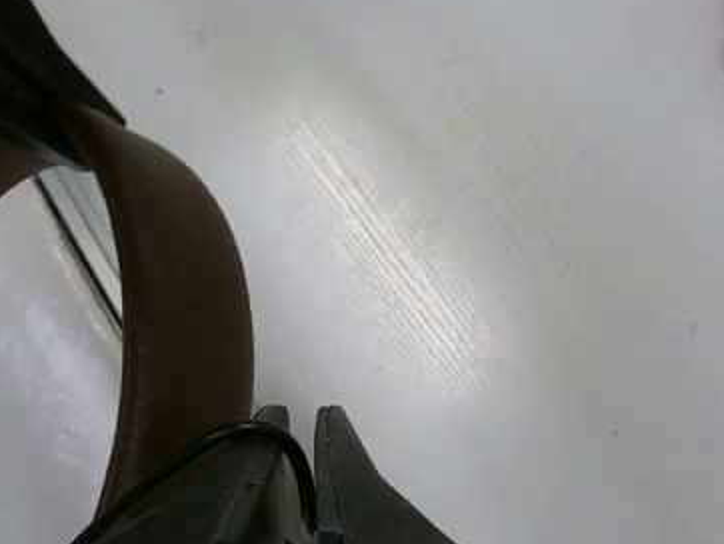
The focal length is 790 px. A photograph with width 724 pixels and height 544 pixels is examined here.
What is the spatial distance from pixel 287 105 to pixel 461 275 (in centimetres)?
13.5

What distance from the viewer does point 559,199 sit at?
0.398 metres

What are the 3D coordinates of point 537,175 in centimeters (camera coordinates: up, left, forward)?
(4.8, -8.8, 40.3)

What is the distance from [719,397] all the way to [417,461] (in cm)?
14.2

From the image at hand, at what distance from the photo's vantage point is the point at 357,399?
38.4 cm

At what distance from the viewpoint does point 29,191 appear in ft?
1.423

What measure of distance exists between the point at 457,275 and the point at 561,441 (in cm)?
9.4

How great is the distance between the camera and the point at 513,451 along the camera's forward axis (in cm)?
36.7

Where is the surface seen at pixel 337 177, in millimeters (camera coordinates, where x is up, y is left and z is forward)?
(50, 13, 417)

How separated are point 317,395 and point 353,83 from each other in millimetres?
169

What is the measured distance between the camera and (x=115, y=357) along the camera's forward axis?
402mm

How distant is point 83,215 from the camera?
0.437m

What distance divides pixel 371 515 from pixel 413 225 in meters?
0.320

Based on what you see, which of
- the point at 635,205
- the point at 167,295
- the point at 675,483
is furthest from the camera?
the point at 635,205

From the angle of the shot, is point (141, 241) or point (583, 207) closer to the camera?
point (141, 241)

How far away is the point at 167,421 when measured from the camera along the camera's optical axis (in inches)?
5.72

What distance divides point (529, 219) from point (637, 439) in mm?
117

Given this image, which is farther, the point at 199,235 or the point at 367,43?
the point at 367,43

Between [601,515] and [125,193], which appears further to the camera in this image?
[601,515]

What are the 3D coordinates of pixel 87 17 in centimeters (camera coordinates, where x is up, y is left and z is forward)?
(15.1, 16.3, 46.6)

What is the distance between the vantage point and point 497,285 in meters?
0.390

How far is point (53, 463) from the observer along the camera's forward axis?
0.389 meters

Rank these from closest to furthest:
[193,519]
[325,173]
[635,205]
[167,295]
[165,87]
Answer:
1. [193,519]
2. [167,295]
3. [635,205]
4. [325,173]
5. [165,87]
